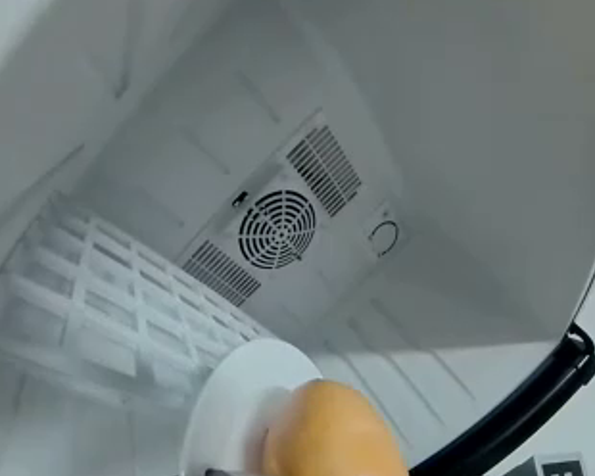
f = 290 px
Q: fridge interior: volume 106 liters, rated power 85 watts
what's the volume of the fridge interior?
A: the fridge interior's volume is 106 liters.
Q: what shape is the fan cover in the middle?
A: it's round, with rings and spokes.
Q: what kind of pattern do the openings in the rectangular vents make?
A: parallel slits
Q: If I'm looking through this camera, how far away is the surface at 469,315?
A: Roughly 316 millimeters
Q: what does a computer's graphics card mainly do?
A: it renders the images and video shown on the screen.
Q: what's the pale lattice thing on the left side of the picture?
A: a white plastic rack
